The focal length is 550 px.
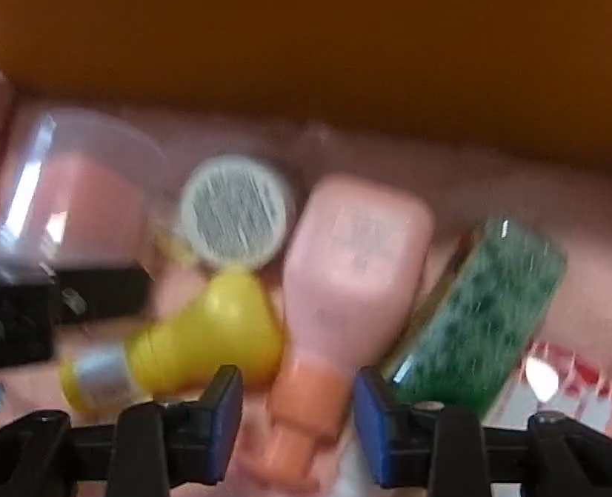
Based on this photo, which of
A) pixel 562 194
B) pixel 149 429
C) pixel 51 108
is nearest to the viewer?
pixel 149 429

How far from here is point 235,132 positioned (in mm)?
232

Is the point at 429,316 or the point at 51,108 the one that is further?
the point at 51,108

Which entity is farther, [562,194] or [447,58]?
[562,194]

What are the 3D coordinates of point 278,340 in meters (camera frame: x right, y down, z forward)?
(-0.009, 0.030, 0.182)

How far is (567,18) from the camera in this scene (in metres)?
0.132

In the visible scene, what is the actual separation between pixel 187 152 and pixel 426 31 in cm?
11.8

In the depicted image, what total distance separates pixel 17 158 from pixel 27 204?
6.7cm

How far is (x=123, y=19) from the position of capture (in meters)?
0.180

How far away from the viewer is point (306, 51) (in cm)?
18.1

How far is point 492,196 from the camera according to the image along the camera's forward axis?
20.5 centimetres

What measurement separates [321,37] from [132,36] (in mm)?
73

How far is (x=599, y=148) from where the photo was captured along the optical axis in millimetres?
190

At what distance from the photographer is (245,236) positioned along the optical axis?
0.196 m

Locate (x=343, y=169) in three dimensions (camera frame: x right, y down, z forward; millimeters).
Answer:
(15, -31, 219)

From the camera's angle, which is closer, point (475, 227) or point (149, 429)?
point (149, 429)

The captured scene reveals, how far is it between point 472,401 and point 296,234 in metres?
0.079

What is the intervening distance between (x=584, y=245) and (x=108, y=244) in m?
0.174

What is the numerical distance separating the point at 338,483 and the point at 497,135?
5.51 inches

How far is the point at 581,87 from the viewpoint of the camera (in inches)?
6.28

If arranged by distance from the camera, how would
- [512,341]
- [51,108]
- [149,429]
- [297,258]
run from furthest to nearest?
[51,108]
[297,258]
[512,341]
[149,429]

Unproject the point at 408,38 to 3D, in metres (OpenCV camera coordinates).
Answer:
(0.032, -0.065, 0.161)

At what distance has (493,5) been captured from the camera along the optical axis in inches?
5.39
